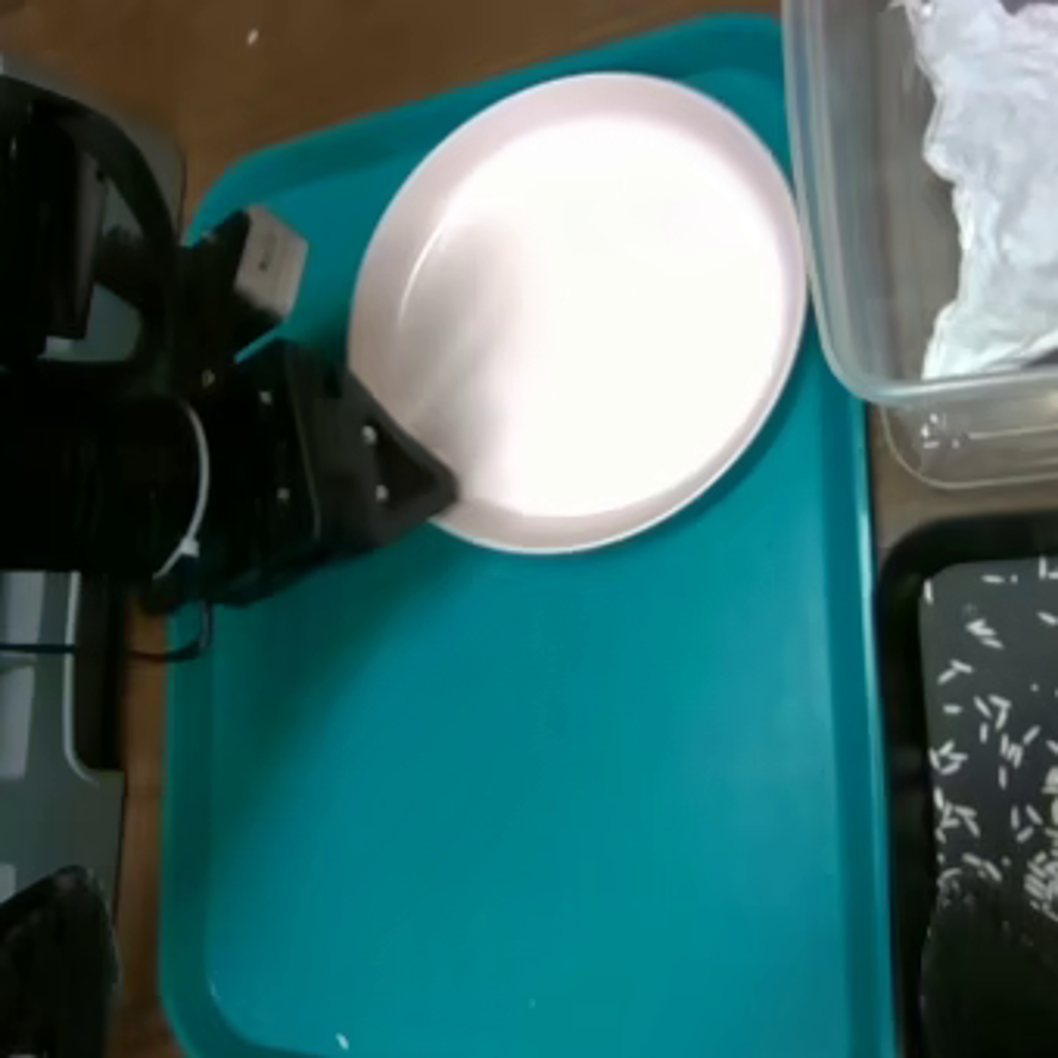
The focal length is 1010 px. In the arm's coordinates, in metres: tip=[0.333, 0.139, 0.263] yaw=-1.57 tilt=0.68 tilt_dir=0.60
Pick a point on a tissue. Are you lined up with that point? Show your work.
Tissue: at (1053, 76)
Where the gripper would land, going straight down: (851, 750)
Error right in the picture ≈ 0.068 m
Error up in the picture ≈ 0.206 m
Picture right, in the arm's axes = (cos(yaw), sin(yaw)) = (cos(-1.57), sin(-1.57)) = (0.001, -1.000)
Picture up, in the arm's axes = (-sin(yaw), cos(yaw)) = (1.000, 0.001)
Move = error right * picture right + error up * picture up = 0.068 * (0.001, -1.000) + 0.206 * (1.000, 0.001) = (0.206, -0.068) m
Target = tip + move = (0.333, 0.139) + (0.206, -0.068) = (0.539, 0.071) m
Length of the move = sqrt(0.206^2 + (-0.068)^2) = 0.217 m
Lined up (within 0.02 m)? 0.217 >= 0.02, so no
